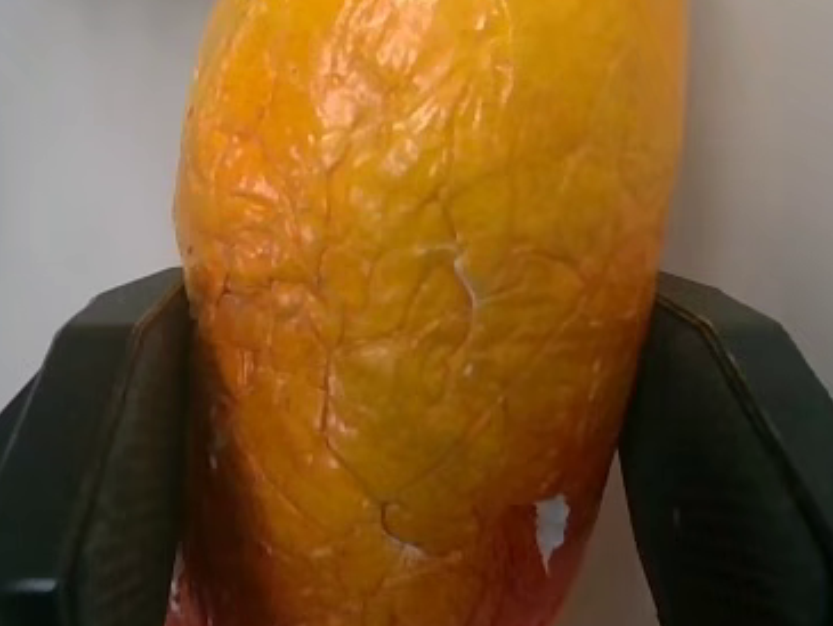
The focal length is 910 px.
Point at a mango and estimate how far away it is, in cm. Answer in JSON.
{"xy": [459, 7], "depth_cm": 6.8}
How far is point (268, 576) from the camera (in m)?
0.08
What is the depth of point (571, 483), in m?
0.07
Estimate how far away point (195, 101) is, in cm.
8.3
